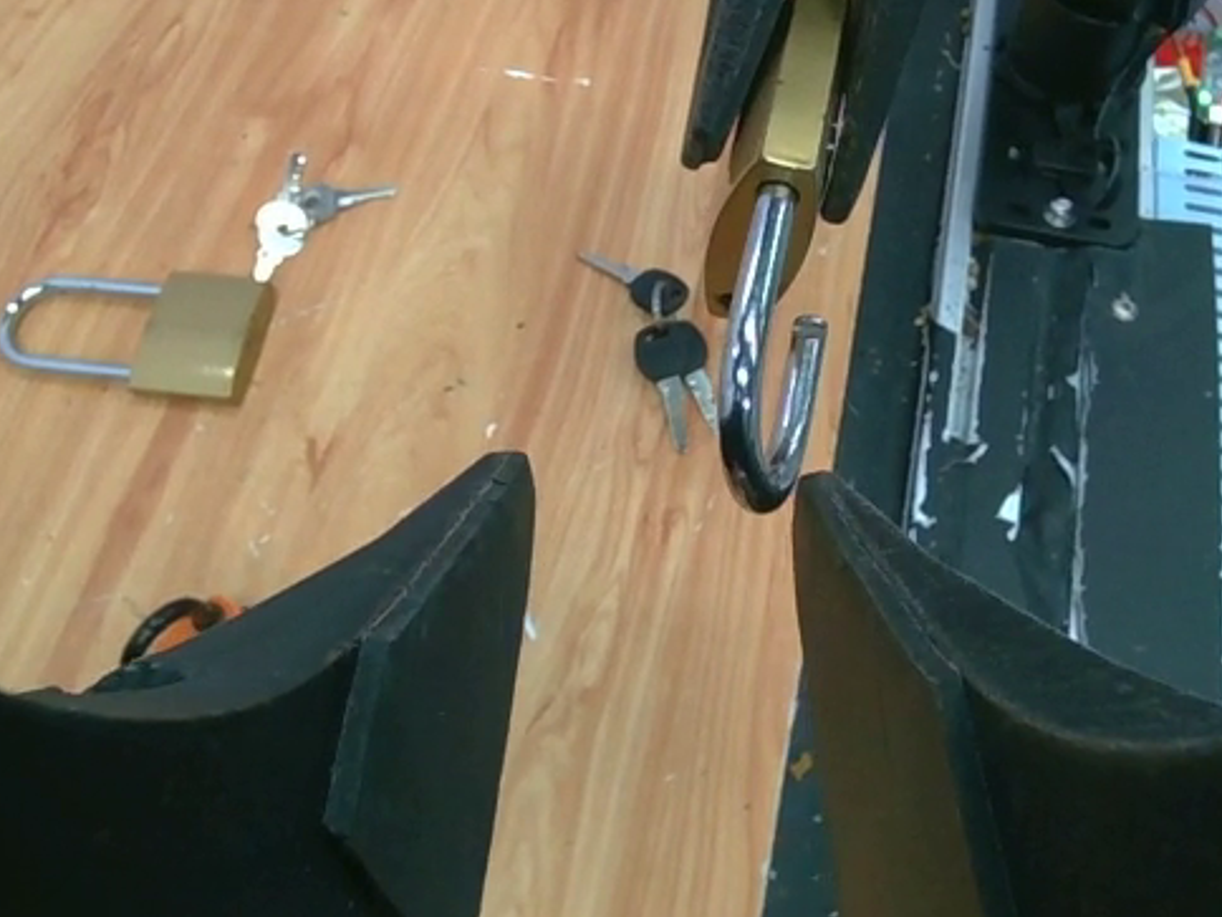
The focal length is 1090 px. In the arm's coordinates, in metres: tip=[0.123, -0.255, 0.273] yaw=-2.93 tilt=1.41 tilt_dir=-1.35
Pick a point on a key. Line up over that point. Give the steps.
Key: pixel (660, 294)
Going straight down, the gripper lands at: (680, 792)
Error right in the picture ≈ -0.009 m
Error up in the picture ≈ 0.195 m
Picture right, in the arm's axes = (cos(yaw), sin(yaw)) = (cos(-2.93), sin(-2.93)) = (-0.978, -0.210)
Picture up, in the arm's axes = (-sin(yaw), cos(yaw)) = (0.210, -0.978)
Move = error right × picture right + error up × picture up = -0.009 × (-0.978, -0.210) + 0.195 × (0.210, -0.978) = (0.050, -0.189) m
New position = tip + move = (0.123, -0.255) + (0.050, -0.189) = (0.173, -0.444) m
Length of the move = √(0.050² + (-0.189)²) = 0.196 m
Lined up to begin with (within 0.02 m)? 0.196 ≥ 0.02, so no
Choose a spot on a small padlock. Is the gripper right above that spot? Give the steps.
Small padlock: pixel (213, 309)
Going straight down, the gripper lands at: (680, 792)
Error right in the picture ≈ -0.195 m
Error up in the picture ≈ 0.182 m
Picture right, in the arm's axes = (cos(yaw), sin(yaw)) = (cos(-2.93), sin(-2.93)) = (-0.978, -0.210)
Picture up, in the arm's axes = (-sin(yaw), cos(yaw)) = (0.210, -0.978)
Move = error right × picture right + error up × picture up = -0.195 × (-0.978, -0.210) + 0.182 × (0.210, -0.978) = (0.229, -0.137) m
New position = tip + move = (0.123, -0.255) + (0.229, -0.137) = (0.352, -0.392) m
Length of the move = √(0.229² + (-0.137)²) = 0.267 m
Lined up (within 0.02 m)? 0.267 ≥ 0.02, so no
